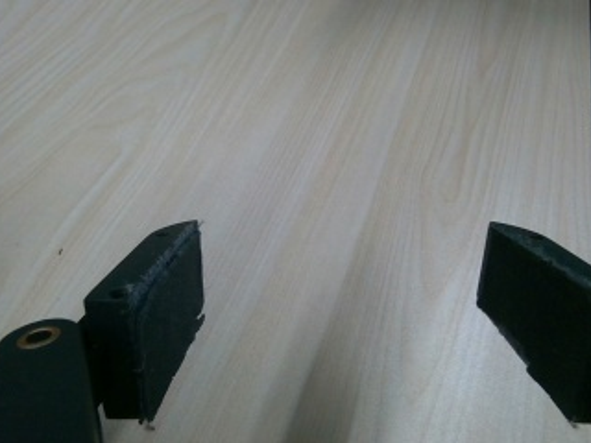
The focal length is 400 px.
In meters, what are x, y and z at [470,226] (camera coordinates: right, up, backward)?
(0.082, -0.002, -0.185)

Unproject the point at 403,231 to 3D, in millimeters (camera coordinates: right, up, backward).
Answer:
(49, -5, -182)

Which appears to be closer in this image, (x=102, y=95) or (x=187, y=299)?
(x=187, y=299)

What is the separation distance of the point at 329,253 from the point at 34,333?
0.12 metres

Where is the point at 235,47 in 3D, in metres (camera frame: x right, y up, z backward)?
(-0.037, 0.107, -0.245)

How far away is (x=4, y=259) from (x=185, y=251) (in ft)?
0.41

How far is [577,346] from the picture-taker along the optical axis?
0.224 ft

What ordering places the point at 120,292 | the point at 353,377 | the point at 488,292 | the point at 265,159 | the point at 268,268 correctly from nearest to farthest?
1. the point at 120,292
2. the point at 488,292
3. the point at 353,377
4. the point at 268,268
5. the point at 265,159

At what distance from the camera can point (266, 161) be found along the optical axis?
0.654ft

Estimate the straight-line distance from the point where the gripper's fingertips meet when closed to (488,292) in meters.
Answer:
0.04

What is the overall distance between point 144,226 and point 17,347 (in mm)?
119

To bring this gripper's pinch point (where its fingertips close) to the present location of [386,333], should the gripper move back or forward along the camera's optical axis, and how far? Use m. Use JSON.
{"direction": "forward", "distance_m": 0.045}

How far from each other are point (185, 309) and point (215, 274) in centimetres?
8.1

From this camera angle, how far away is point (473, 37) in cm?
26.4

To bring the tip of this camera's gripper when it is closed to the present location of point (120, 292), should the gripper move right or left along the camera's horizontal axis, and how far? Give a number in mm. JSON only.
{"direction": "left", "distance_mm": 43}

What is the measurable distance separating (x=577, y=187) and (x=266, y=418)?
0.19m

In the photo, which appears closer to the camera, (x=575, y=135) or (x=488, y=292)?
(x=488, y=292)

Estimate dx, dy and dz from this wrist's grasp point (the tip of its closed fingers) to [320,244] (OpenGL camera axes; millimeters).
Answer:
(-2, -4, -65)

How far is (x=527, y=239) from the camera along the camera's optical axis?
0.275ft

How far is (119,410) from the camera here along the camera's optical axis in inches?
2.76

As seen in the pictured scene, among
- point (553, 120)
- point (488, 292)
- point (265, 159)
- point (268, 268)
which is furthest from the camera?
point (553, 120)

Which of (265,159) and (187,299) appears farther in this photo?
(265,159)

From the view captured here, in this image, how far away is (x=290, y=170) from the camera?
0.648 feet

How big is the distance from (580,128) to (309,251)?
0.586 ft

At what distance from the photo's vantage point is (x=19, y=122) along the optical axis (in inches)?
8.08

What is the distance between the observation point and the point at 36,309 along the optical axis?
0.16 m

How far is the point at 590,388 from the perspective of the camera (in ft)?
0.22
